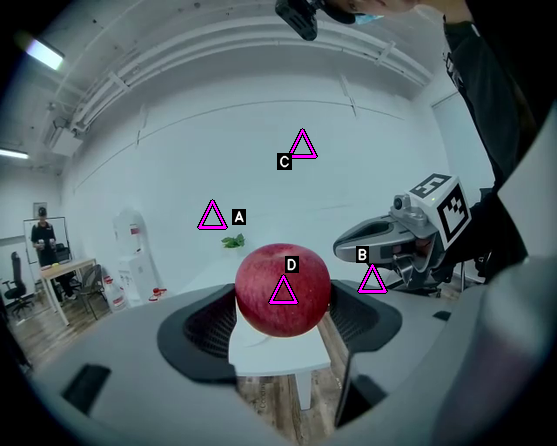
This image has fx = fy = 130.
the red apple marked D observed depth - 7 cm.
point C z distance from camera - 104 cm.
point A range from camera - 105 cm.
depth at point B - 117 cm.
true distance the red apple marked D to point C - 122 cm.
